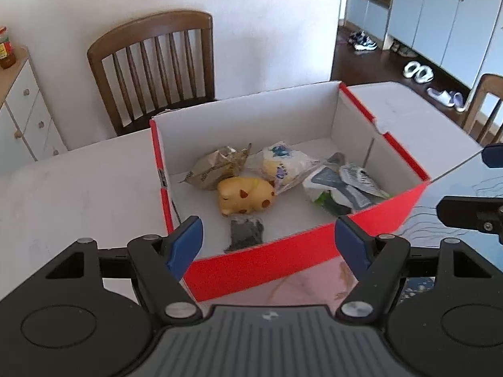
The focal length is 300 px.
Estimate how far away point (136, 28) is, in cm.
85.0
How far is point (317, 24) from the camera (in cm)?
123.3
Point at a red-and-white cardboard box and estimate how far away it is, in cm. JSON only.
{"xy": [322, 120], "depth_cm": 46.8}
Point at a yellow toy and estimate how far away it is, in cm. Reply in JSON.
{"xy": [242, 194], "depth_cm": 35.5}
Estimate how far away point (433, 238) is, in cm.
35.9
